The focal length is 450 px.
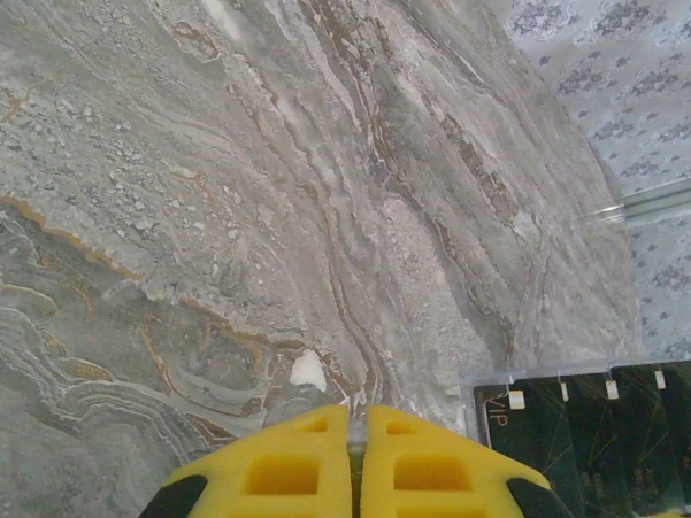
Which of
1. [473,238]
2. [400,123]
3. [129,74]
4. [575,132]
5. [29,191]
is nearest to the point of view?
[29,191]

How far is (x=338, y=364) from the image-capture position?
224mm

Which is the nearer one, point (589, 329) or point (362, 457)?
point (362, 457)

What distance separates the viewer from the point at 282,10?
251 millimetres

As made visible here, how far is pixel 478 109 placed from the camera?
40.4cm

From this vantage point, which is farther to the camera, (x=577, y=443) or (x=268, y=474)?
(x=577, y=443)

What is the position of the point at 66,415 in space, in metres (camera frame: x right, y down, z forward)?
(-0.088, 0.049, 0.141)

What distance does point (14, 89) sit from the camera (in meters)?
0.151

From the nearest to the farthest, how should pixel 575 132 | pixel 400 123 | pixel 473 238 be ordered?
pixel 400 123 < pixel 473 238 < pixel 575 132

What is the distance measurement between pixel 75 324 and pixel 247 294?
0.067 metres

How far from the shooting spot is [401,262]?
277 millimetres

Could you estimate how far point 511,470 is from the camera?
0.063 metres

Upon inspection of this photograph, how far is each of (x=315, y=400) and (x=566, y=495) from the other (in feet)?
0.559

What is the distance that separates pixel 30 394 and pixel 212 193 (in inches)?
3.90

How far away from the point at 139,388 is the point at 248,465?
0.109m

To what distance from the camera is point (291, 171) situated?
0.230 metres

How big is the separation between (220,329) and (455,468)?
0.135 m

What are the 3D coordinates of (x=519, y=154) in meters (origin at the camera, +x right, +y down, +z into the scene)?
(0.173, -0.104, 0.446)

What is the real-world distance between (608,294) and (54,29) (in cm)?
59.2

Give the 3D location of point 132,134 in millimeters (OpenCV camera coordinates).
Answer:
(-83, -49, 176)

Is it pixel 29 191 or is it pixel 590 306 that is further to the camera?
pixel 590 306

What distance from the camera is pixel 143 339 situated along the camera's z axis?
6.39 inches

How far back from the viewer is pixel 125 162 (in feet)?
0.565
